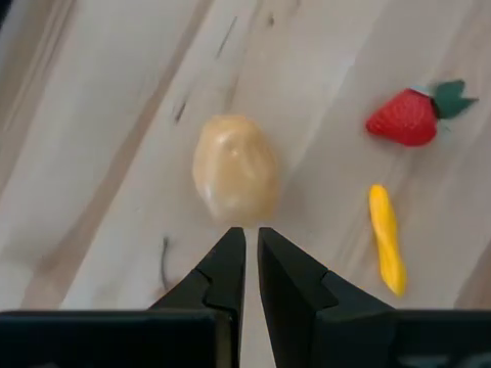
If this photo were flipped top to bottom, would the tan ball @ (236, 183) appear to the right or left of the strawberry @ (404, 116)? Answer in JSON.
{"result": "left"}
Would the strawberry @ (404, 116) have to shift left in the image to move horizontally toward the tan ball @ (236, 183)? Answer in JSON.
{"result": "yes"}
